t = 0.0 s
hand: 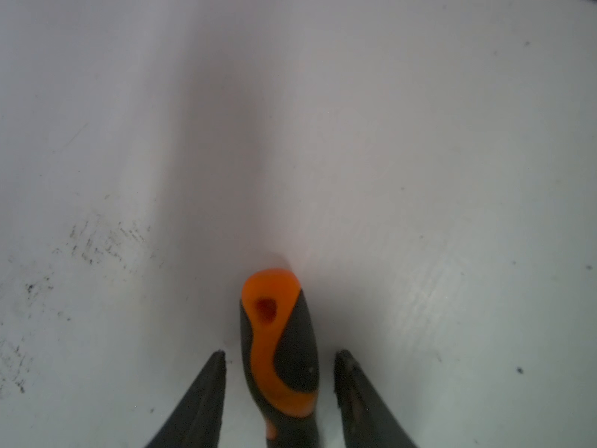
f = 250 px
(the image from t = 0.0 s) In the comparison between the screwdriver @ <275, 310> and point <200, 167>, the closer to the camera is the screwdriver @ <275, 310>.
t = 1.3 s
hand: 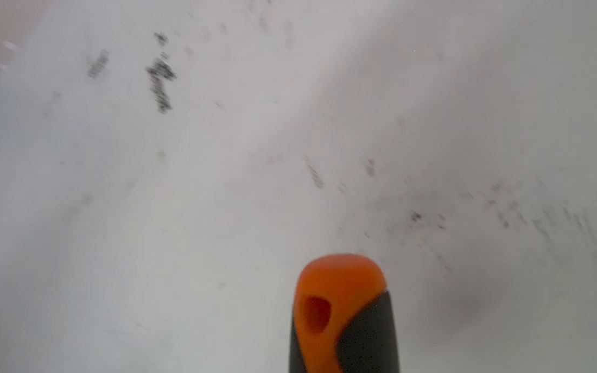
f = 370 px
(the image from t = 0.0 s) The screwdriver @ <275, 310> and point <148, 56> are 11.3 cm apart.
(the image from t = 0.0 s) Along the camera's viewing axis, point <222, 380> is 9.1 cm out.
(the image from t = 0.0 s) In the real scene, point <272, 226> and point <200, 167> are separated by 3.8 cm, point to point.
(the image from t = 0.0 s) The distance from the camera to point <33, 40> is 11.1 cm.
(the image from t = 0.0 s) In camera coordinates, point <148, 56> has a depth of 10.4 cm.
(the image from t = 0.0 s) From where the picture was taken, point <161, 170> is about 10.5 cm away.
